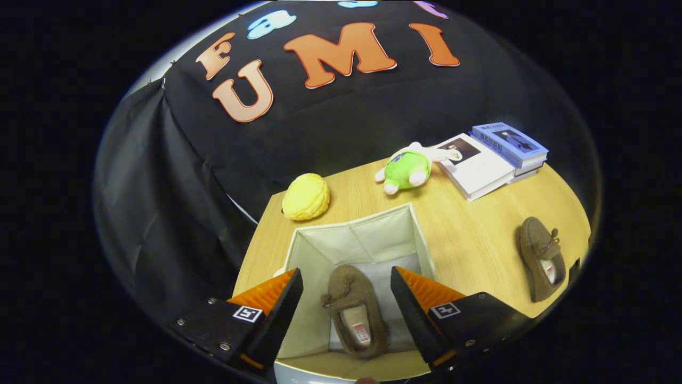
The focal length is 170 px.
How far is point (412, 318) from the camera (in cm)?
7.6
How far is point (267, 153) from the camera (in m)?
0.744
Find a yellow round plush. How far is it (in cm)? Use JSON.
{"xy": [306, 197], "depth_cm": 47.9}
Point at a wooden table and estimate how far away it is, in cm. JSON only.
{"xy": [468, 235], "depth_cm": 30.0}
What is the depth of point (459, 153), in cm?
36.8
